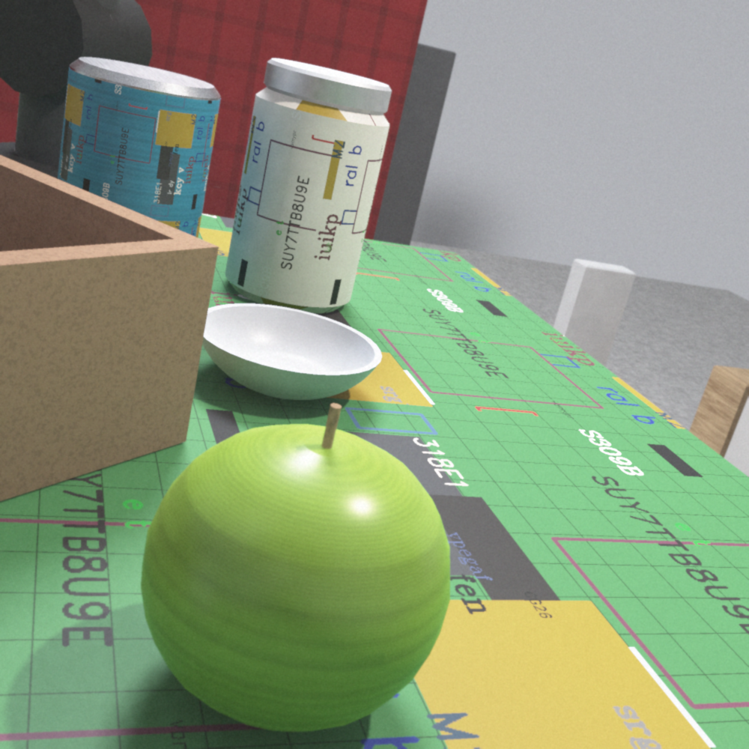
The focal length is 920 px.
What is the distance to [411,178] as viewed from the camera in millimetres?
2713

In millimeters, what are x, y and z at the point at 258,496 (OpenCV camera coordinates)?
(-24, 25, 192)

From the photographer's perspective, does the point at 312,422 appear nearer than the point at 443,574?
No

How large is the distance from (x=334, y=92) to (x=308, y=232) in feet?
0.24

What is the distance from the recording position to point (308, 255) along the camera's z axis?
1.647 ft

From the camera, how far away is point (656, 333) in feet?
15.10

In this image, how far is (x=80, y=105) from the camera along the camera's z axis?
1.434ft

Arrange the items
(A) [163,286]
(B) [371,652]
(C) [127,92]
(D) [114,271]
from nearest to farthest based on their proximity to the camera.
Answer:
1. (B) [371,652]
2. (D) [114,271]
3. (A) [163,286]
4. (C) [127,92]

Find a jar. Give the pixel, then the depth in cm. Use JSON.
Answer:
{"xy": [307, 186], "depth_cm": 48.8}

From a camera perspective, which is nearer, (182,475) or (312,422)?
(182,475)

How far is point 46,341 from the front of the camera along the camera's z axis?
0.27 meters

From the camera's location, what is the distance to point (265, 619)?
0.18 metres

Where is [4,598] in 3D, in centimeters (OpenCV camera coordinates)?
(-9.6, 5.8, 23.8)

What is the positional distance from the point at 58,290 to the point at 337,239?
0.26 m

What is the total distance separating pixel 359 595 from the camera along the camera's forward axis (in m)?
0.19

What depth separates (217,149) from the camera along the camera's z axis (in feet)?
2.99

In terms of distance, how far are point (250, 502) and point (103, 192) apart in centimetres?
29.7

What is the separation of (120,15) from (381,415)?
323mm
